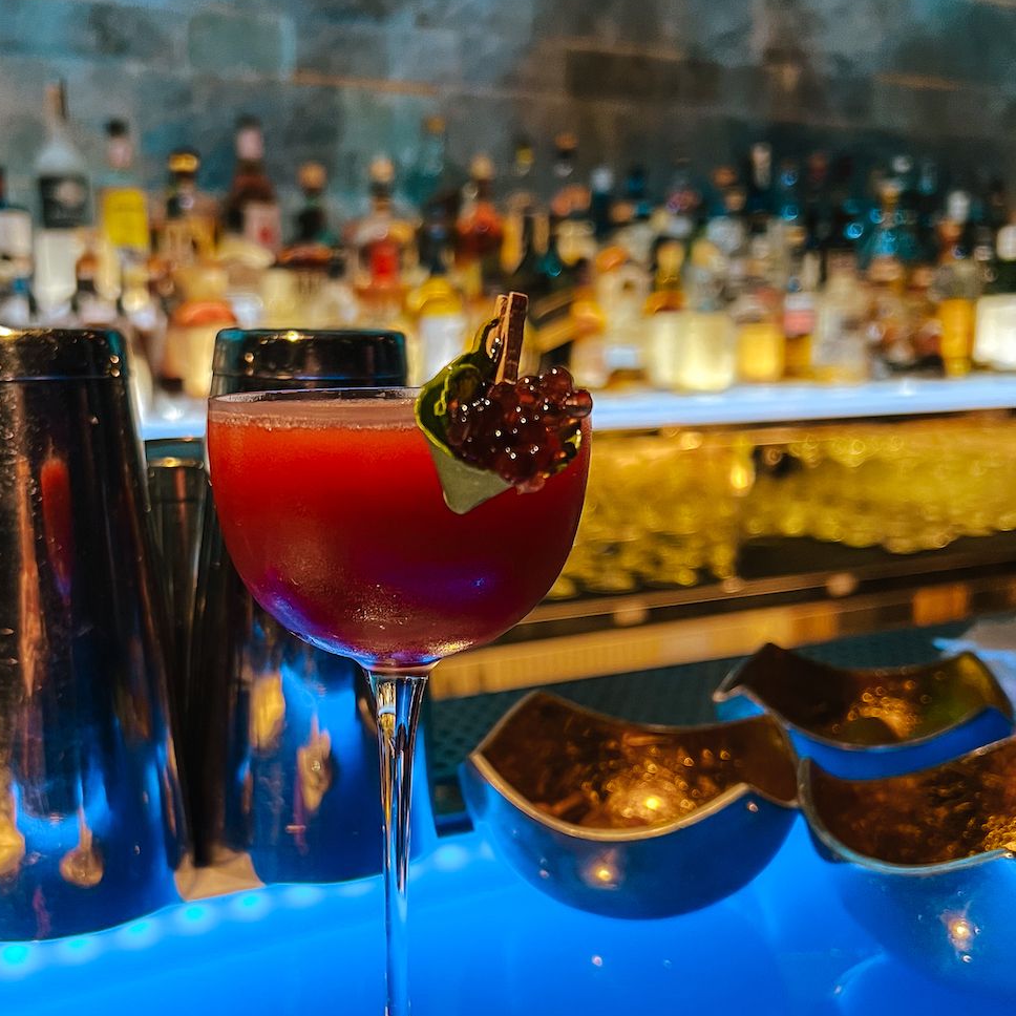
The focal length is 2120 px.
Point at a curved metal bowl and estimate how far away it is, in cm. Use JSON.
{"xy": [631, 806], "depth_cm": 75.1}
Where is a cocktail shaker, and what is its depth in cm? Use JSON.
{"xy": [30, 642], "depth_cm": 62.2}
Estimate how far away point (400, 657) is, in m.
0.60
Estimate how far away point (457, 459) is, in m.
0.55
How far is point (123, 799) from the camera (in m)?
0.64
